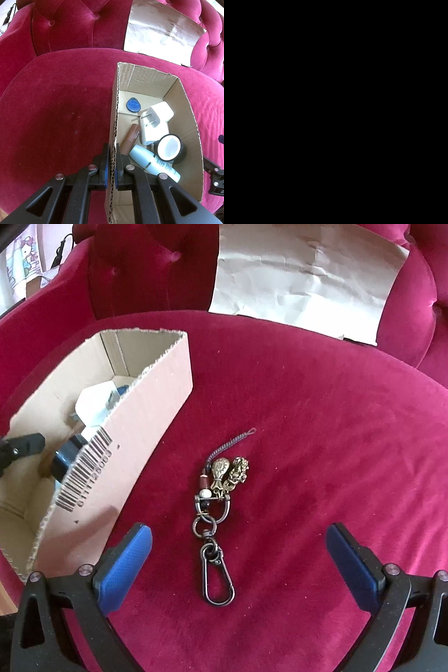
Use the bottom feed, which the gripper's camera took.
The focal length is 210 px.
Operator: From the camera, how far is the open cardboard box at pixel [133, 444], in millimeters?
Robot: 146mm
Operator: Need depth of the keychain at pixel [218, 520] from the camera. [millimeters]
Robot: 145mm
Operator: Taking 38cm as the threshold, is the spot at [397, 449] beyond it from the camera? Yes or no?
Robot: no
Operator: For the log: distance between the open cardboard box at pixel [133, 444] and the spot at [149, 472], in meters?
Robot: 0.032m
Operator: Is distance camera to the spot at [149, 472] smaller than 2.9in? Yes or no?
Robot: no
